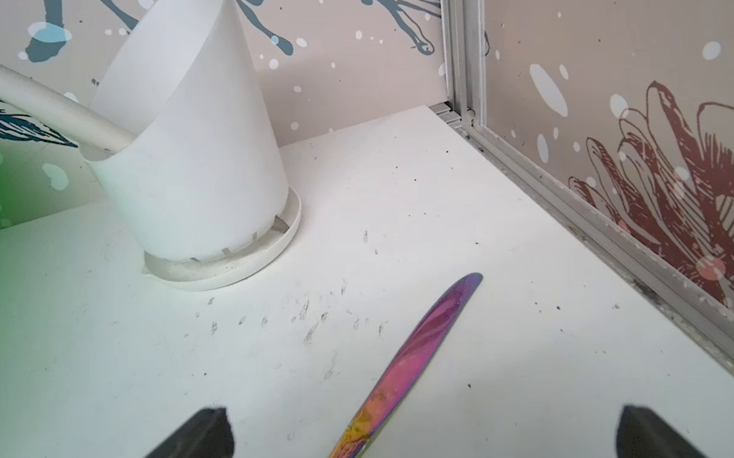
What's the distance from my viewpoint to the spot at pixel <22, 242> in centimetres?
40.8 cm

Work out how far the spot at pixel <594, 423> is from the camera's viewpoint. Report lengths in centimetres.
19.3 cm

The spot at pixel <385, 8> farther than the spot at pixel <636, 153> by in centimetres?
17.9 cm

